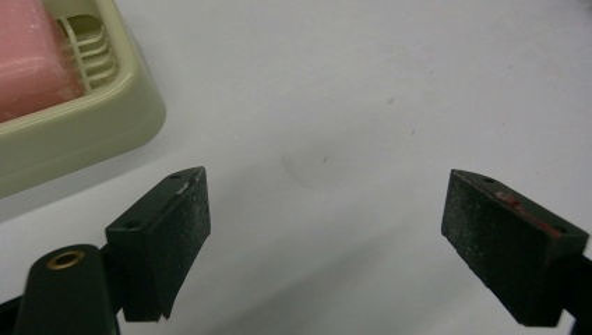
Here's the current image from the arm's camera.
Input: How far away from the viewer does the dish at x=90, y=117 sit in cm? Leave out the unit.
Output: 12.2
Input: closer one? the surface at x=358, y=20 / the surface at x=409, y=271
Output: surface at x=409, y=271
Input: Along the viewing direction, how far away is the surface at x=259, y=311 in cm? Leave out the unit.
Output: 11.8
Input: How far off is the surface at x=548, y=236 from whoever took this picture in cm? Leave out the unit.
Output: 6.1
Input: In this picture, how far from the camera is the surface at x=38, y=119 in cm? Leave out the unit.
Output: 11.4
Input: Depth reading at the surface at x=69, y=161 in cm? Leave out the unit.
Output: 13.3
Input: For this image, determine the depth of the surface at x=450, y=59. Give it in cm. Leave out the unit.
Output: 18.9
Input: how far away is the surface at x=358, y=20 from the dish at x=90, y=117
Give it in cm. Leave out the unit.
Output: 16.6
